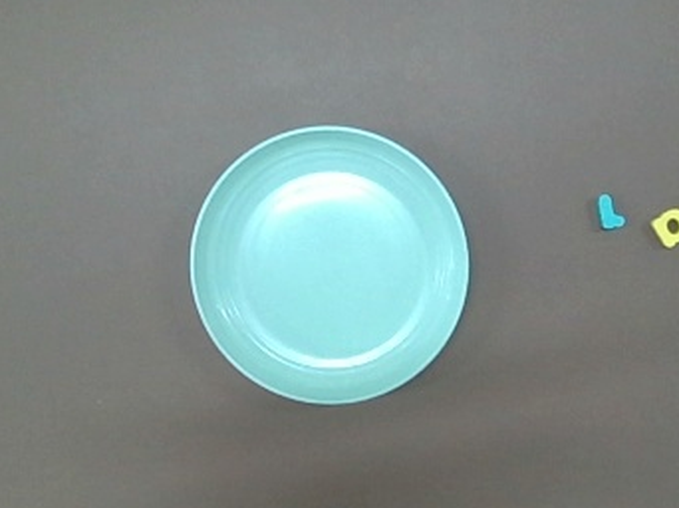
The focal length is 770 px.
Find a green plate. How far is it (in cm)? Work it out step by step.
Location: (328, 254)
Edges: (191, 265), (467, 265)
Size in pixels = 467 - 191 = 276 px
Physical size ≈ 19.6 cm
Depth = focal length · physical size / size in pixels = 770 · 19.6 / 276 = 54.7 cm
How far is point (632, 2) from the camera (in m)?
0.547
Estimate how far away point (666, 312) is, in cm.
57.6
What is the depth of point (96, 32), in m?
0.548
